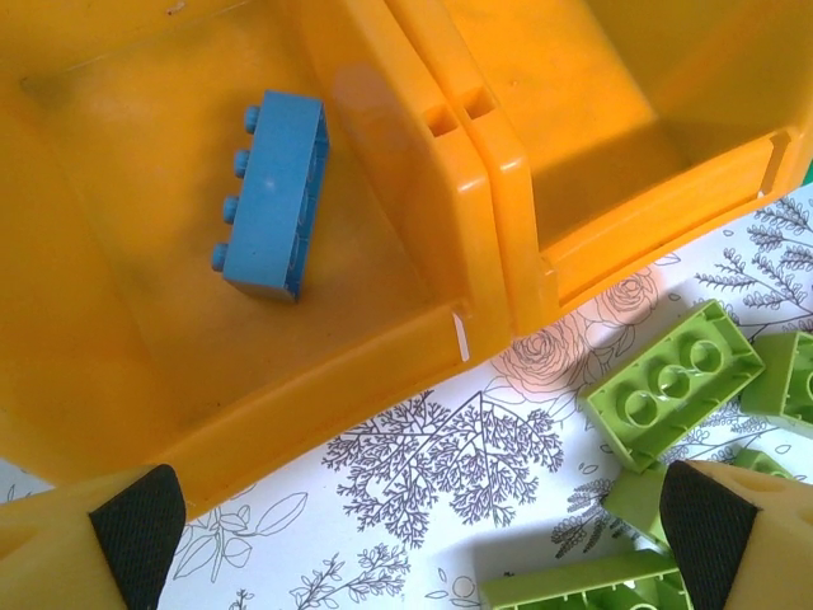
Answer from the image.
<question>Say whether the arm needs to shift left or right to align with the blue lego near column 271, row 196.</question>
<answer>That's left.</answer>
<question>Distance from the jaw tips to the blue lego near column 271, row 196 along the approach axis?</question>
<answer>83 mm in the pointing direction.</answer>
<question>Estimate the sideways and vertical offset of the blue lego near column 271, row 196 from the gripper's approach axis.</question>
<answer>Move the gripper 45 mm left and 35 mm up.</answer>
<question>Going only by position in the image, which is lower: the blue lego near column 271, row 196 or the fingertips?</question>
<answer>The fingertips are lower in the image.</answer>
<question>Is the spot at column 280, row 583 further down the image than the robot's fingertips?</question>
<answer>Yes.</answer>
